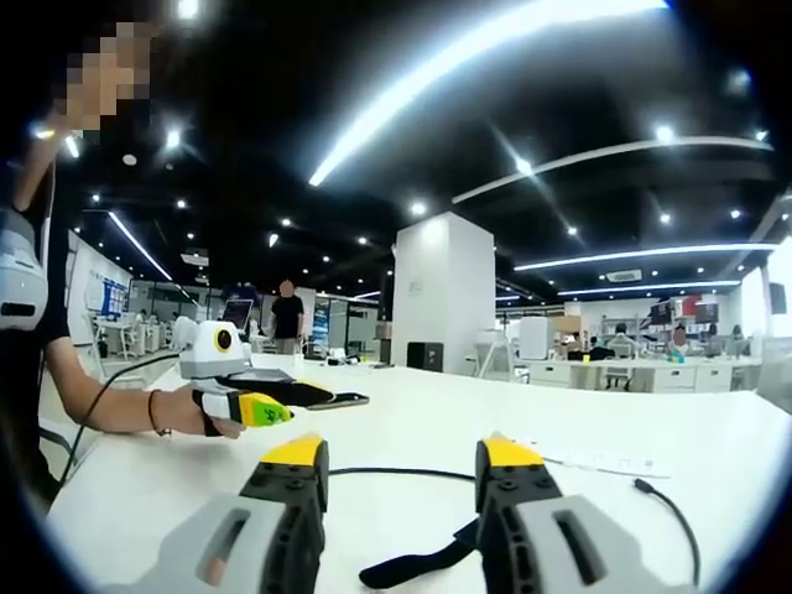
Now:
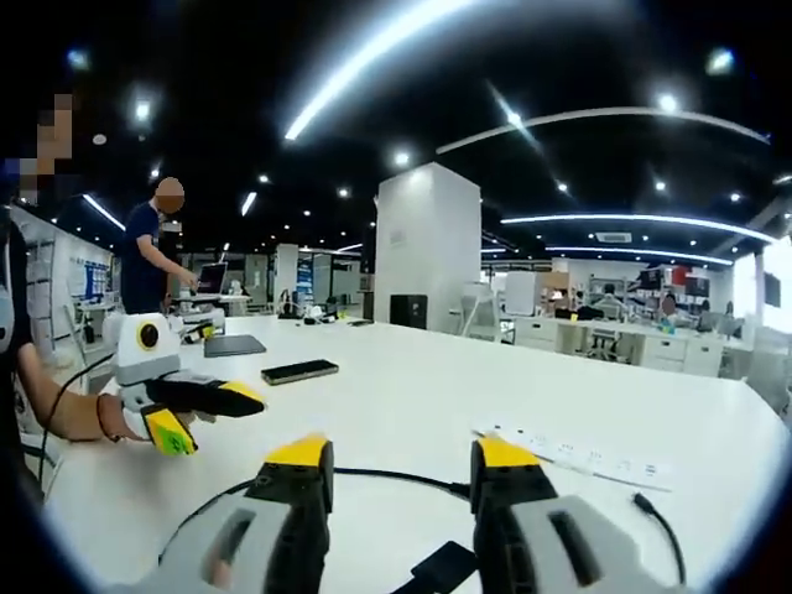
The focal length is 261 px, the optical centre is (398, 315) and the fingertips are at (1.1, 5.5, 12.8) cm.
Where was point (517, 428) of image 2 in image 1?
[530, 440]
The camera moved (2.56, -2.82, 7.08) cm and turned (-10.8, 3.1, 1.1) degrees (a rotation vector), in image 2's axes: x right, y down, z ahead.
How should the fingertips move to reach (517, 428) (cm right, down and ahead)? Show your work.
In image 1: (530, 440)
Lens distortion: too large to triangulate
Estimated depth ≈ 30.7 cm
Right of the camera ≈ 16.3 cm
Down from the camera ≈ 15.6 cm
From the fingertips = (right, down, depth) - fingertips = (16.3, 15.6, 30.7) - (1.1, 5.5, 12.8) = (15.2, 10.1, 17.9) cm
Would closing now pinch that exact spot? no
